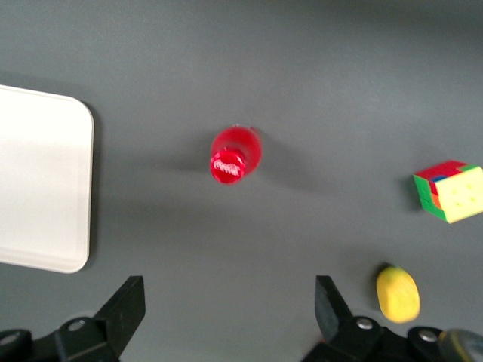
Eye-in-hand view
Suppose a straight sweep across the picture passes the bottle at <237, 145> and then the puzzle cube at <450, 186>. Does it end on the left or right side?
(A) right
(B) left
A
Swiping the puzzle cube at <450, 186> away from the gripper: right or left, from the camera's view?
(A) left
(B) right
B
